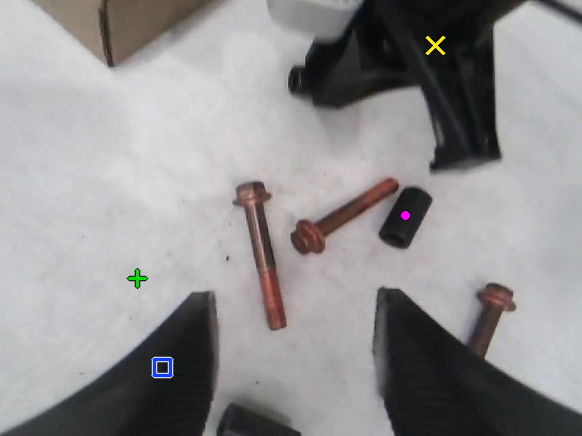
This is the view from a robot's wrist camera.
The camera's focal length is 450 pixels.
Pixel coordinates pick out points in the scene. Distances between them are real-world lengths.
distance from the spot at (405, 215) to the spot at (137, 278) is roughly 13.1 cm
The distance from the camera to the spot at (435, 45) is 15.6 cm.
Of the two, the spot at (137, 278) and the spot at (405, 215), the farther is the spot at (405, 215).
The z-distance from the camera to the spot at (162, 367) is 8.0 cm.
